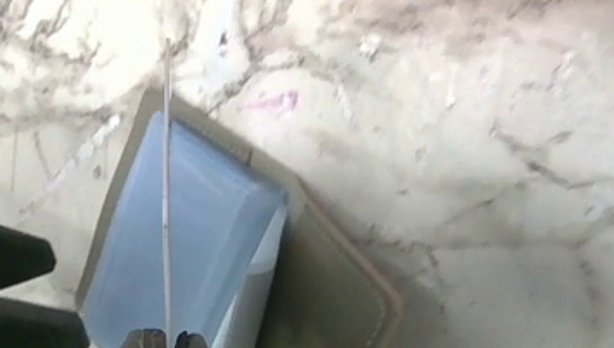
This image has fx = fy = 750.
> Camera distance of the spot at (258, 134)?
around 266 millimetres
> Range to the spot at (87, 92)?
around 322 millimetres
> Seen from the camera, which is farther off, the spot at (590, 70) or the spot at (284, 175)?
the spot at (284, 175)
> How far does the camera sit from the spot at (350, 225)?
around 243 millimetres
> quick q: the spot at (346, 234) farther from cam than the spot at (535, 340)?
yes
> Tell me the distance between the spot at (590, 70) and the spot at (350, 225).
around 81 millimetres
